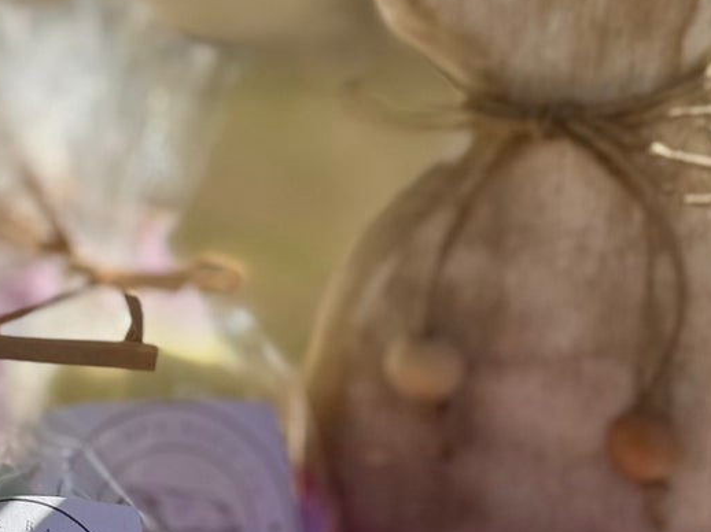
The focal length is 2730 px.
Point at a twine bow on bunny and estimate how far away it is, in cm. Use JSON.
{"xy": [654, 177], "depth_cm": 49.3}
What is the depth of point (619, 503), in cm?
50.2
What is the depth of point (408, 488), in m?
0.524
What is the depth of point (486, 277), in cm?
51.0
